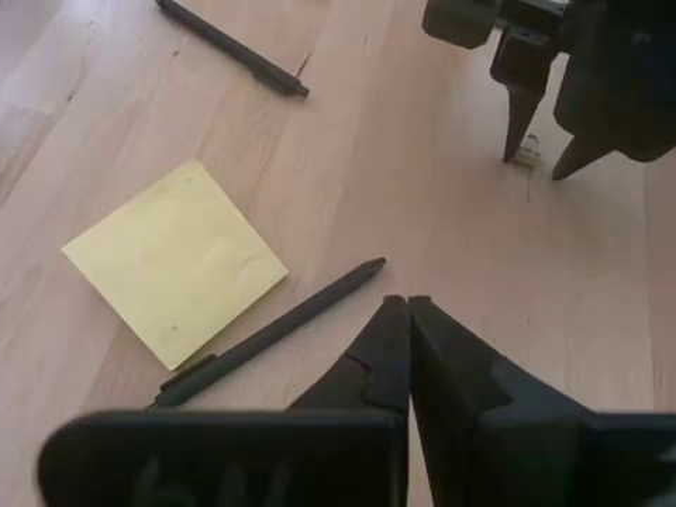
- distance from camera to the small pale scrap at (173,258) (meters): 0.226
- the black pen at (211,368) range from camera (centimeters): 22.5
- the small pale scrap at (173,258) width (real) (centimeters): 7.5
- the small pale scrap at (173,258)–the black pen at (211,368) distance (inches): 2.2
